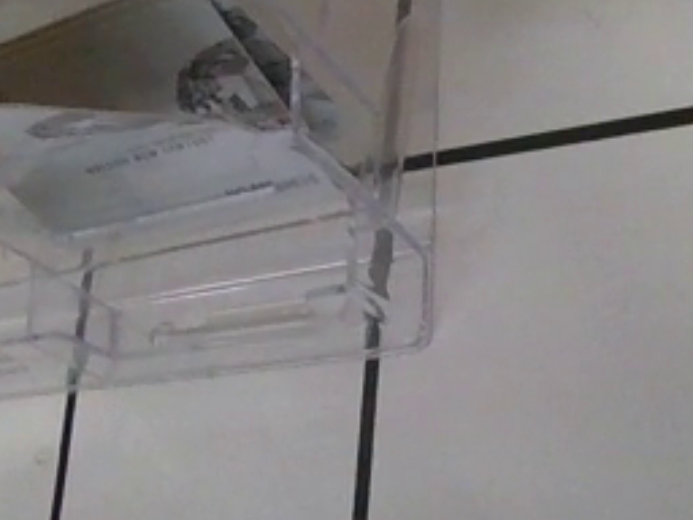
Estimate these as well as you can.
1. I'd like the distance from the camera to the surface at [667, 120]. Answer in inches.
8.7 inches
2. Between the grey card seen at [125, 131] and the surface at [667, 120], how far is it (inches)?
4.4 inches
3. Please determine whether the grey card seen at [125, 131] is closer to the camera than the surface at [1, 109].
no
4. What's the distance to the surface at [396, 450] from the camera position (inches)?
9.2 inches
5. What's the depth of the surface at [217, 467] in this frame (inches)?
10.3 inches
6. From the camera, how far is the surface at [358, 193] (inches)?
9.4 inches
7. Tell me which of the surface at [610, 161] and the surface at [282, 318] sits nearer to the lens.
the surface at [610, 161]
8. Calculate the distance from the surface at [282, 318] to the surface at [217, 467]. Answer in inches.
1.6 inches
